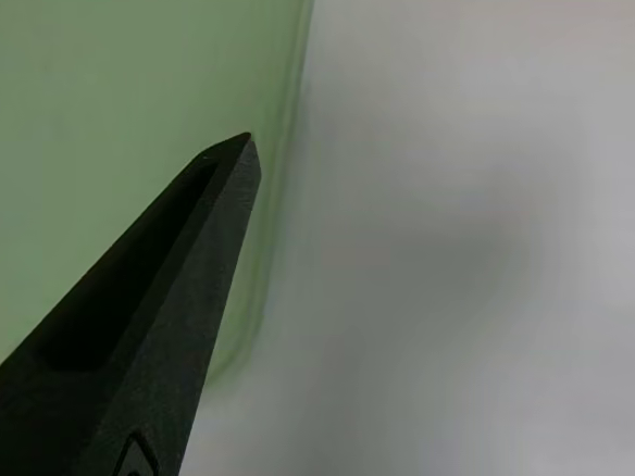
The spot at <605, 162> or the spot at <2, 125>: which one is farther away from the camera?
The spot at <2, 125> lies farther out.

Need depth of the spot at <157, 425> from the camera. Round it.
It's about 9 centimeters away.

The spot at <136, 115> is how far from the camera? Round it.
33 centimeters from the camera.

